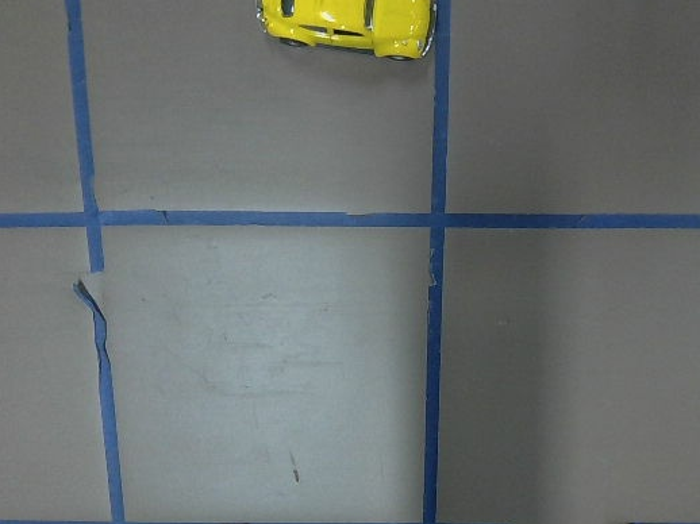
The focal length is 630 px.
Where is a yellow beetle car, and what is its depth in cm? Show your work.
Location: (381, 22)
Edge pixels: (262, 24), (433, 24)
Span in pixels = 433 - 262 = 171 px
Physical span ≈ 10.9 cm
Distance from the camera = focal length * physical span / span in pixels = 630 * 10.9 / 171 = 40.2 cm
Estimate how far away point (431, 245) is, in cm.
44.5
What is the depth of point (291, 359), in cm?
46.2
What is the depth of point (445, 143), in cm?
43.1
